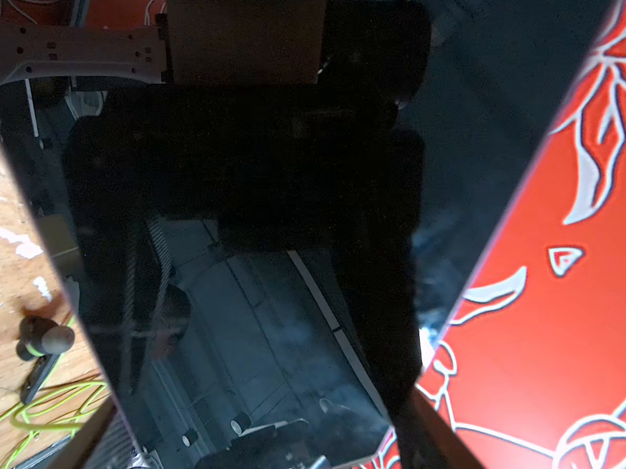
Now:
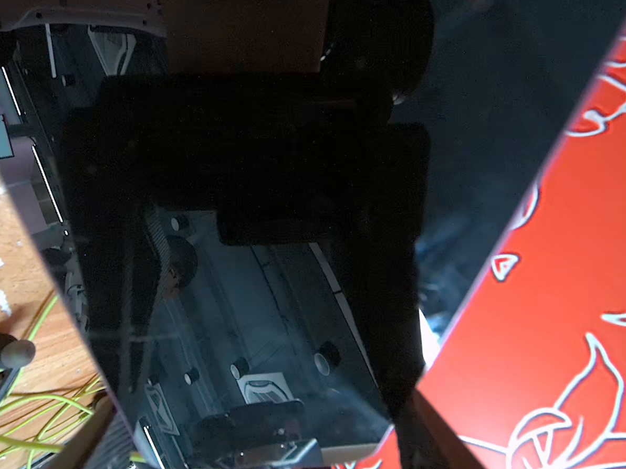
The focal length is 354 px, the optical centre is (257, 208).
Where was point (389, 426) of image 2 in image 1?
on the gripper
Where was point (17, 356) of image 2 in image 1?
[56, 342]
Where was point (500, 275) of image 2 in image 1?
[559, 270]
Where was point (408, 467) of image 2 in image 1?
on the gripper
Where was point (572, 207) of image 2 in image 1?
out of view
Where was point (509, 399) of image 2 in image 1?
[560, 401]
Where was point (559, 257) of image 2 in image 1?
out of view
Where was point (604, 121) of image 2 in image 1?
out of view
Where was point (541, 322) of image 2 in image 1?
[604, 323]
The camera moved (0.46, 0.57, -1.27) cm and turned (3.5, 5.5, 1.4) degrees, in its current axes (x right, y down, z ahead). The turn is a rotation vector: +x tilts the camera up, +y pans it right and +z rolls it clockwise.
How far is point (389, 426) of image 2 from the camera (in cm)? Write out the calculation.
Same point in image 1: it moves with the camera, so can't triangulate
Depth by eye ≈ 9.0 cm
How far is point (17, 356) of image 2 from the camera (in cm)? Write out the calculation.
Same point in image 1: (56, 342)
Lens distortion: small, but non-square pixels can throw off triangulation
Depth by eye ≈ 15.5 cm
